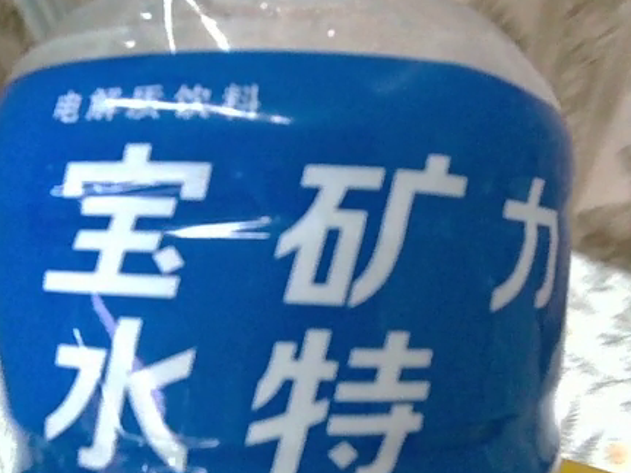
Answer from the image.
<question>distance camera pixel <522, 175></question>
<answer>Approx. 6.4 cm</answer>
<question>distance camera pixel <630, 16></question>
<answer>Approx. 35.2 cm</answer>
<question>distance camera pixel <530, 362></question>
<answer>Approx. 6.5 cm</answer>
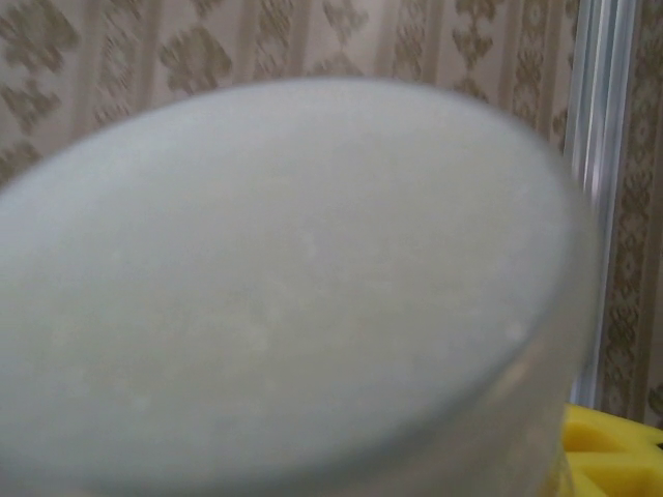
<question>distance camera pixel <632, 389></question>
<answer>Approx. 38.0 cm</answer>
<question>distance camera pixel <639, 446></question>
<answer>Approx. 6.1 cm</answer>
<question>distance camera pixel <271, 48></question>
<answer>Approx. 40.4 cm</answer>
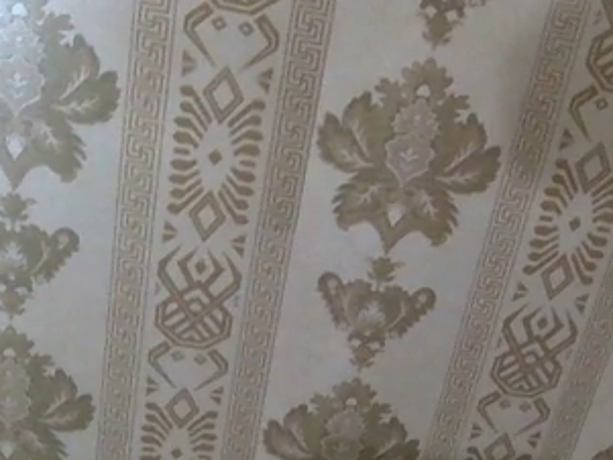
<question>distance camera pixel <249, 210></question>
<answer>Approx. 30.8 cm</answer>
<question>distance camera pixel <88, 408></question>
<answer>Approx. 34.2 cm</answer>
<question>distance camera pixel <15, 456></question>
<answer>Approx. 35.2 cm</answer>
